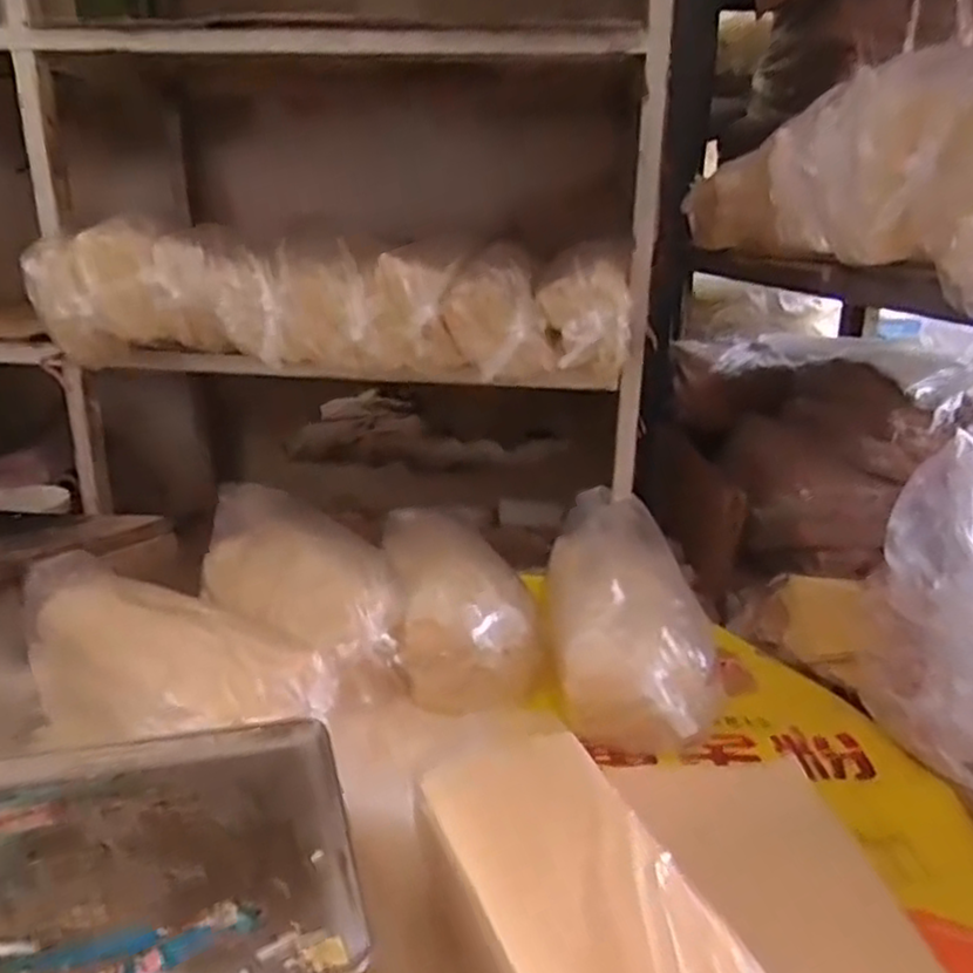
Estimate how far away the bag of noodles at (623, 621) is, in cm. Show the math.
Edges: (599, 487), (655, 754)
Actual span ≈ 29.7 cm
Span in the image = √((655 - 599)² + (754 - 487)²) = 273 px
Focal length ≈ 810 px
Distance from the camera = focal length × actual span / span in the image = 810 × 29.7 / 273 = 88.1 cm
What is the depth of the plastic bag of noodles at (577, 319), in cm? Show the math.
Edges: (608, 240), (608, 381)
Actual span ≈ 16.8 cm
Span in the image = 381 - 240 = 141 px
Distance from the camera = focal length × actual span / span in the image = 810 × 16.8 / 141 = 96.5 cm
